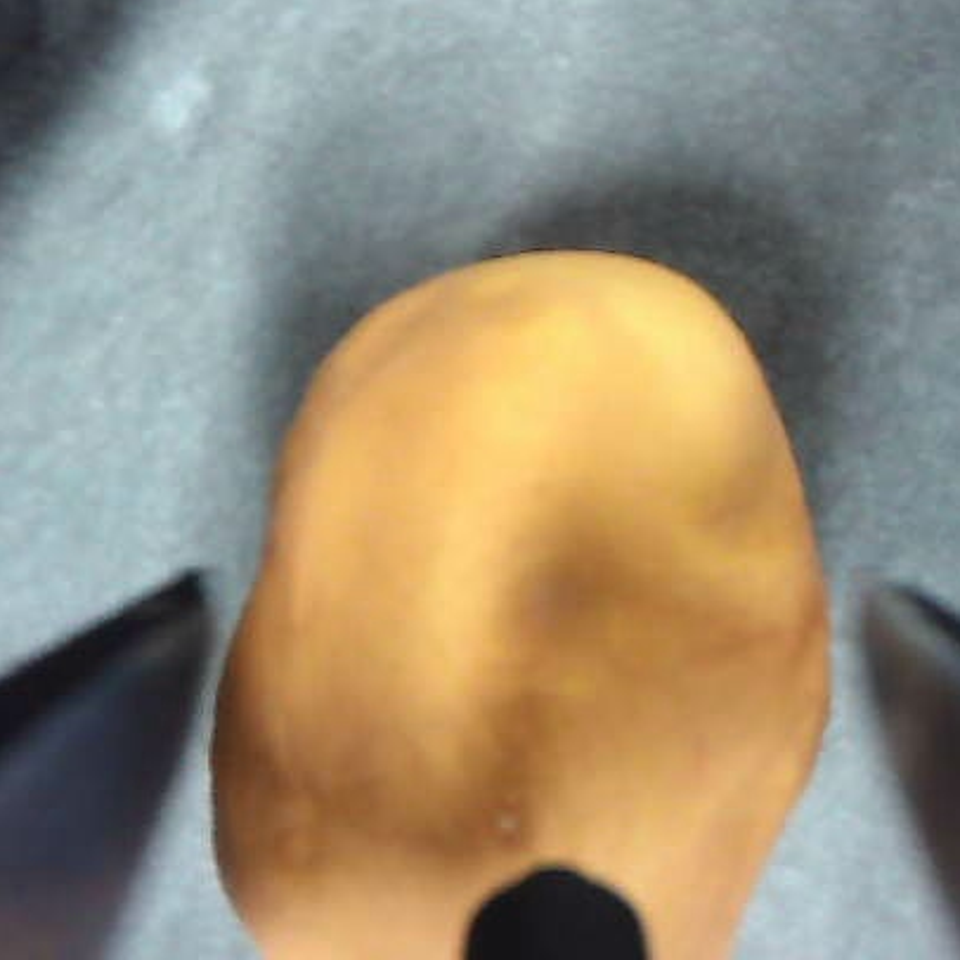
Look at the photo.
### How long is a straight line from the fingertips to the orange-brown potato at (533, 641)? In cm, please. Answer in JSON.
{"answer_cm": 4.6}

